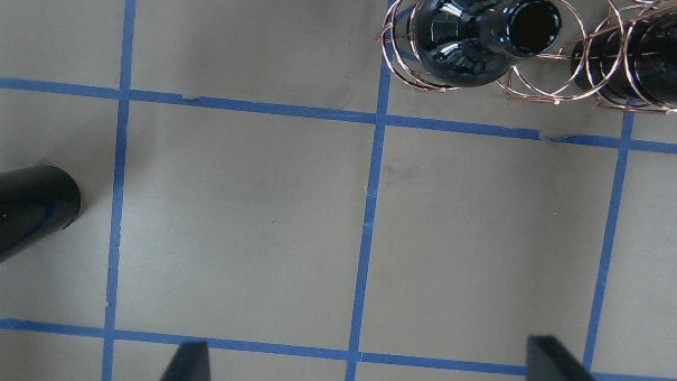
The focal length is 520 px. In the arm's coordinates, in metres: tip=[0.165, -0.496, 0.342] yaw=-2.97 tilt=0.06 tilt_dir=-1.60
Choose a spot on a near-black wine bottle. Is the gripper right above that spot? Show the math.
Near-black wine bottle: pixel (471, 26)
Where the gripper would land: (335, 199)
Gap right in the picture ≈ 0.073 m
Gap up in the picture ≈ 0.122 m
Picture right, in the arm's axes = (cos(yaw), sin(yaw)) = (cos(-2.97), sin(-2.97)) = (-0.985, -0.171)
Picture up, in the arm's axes = (-sin(yaw), cos(yaw)) = (0.171, -0.985)
Move = gap right × picture right + gap up × picture up = 0.073 × (-0.985, -0.171) + 0.122 × (0.171, -0.985) = (-0.051, -0.133) m
Target = tip + move = (0.165, -0.496) + (-0.051, -0.133) = (0.114, -0.629) m
Length of the move = √((-0.051)² + (-0.133)²) = 0.142 m
Lined up (within 0.02 m)? 0.142 ≥ 0.02, so no
